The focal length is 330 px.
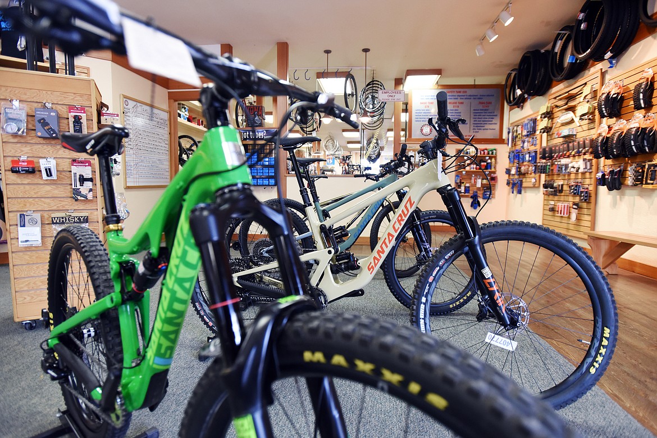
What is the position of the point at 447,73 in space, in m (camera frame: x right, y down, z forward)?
(2.02, -2.48, 5.54)

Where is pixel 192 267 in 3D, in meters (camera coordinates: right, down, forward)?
(-0.26, 0.09, 0.62)

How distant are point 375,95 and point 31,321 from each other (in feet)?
16.5

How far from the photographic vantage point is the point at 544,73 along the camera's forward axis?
14.8 feet

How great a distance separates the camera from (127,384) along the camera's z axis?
2.51 ft

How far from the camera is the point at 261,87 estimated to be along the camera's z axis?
0.55m

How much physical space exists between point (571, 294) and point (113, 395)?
9.27 feet

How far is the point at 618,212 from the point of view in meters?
3.38

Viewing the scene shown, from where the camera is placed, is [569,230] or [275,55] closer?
[569,230]

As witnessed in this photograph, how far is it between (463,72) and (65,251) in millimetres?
6025

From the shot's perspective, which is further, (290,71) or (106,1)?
(290,71)

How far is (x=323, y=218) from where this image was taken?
2.00 meters

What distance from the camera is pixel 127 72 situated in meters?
3.98

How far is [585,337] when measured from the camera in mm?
1752

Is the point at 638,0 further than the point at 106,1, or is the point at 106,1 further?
the point at 638,0

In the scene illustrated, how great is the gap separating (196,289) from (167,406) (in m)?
0.51

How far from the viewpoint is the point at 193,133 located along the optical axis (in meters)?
6.35

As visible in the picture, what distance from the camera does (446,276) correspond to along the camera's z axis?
2340mm

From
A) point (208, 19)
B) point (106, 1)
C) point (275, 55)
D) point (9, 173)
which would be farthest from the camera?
point (275, 55)

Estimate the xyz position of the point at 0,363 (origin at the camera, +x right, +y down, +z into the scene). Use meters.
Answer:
(-1.51, 0.66, 1.50)

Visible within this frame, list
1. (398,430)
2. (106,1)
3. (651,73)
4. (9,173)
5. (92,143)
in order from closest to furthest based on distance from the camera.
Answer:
(106,1) < (92,143) < (398,430) < (9,173) < (651,73)

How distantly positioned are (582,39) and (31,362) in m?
5.46

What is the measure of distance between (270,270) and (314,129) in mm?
3294
